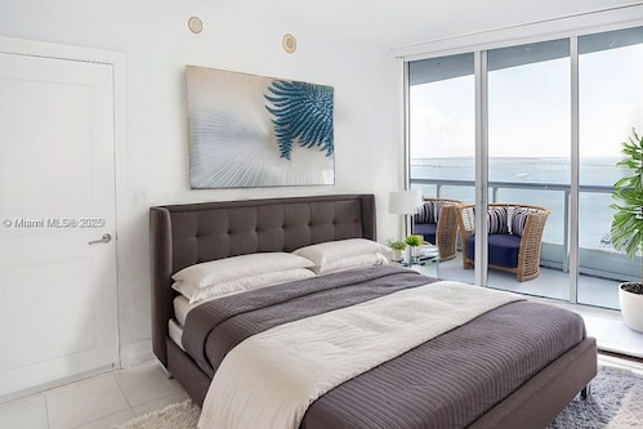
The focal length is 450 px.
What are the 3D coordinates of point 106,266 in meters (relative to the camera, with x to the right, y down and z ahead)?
(-1.48, 0.36, 3.25)

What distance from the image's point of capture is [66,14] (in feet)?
10.0

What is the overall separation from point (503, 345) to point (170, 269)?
2198 mm

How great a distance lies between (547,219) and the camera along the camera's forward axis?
440 cm

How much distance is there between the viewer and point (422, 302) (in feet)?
8.64

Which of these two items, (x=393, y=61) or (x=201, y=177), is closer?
(x=201, y=177)

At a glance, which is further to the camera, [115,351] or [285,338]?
[115,351]

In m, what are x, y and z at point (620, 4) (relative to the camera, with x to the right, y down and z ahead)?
(2.35, -1.65, 3.41)

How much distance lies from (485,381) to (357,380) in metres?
0.53

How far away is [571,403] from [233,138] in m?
3.02

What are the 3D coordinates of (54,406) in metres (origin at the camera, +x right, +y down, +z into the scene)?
(-1.59, 1.15, 2.82)

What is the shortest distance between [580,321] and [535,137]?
2.35 metres

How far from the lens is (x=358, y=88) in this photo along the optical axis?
4.64 meters

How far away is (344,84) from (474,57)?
136 centimetres

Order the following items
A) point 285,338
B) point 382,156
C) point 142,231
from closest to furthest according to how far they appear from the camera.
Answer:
point 285,338 < point 142,231 < point 382,156

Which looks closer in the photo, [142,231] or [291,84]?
[142,231]

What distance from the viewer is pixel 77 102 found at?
10.2 ft

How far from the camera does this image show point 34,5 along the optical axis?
2940mm

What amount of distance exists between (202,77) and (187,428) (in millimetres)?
2446

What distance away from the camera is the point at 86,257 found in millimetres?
3174

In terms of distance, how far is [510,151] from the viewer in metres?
4.46

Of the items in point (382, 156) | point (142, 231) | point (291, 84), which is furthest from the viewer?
point (382, 156)

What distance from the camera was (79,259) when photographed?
3.15 metres
